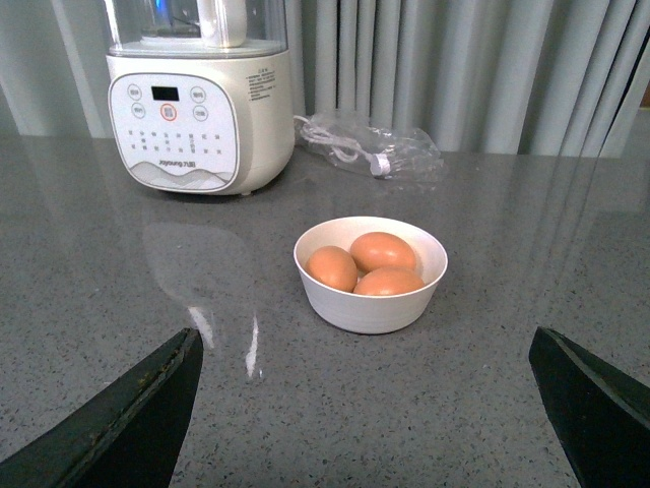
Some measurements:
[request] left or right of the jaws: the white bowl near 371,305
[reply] right
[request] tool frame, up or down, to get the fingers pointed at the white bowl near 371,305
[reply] down
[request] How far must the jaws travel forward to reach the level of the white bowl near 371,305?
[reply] about 14.2 cm
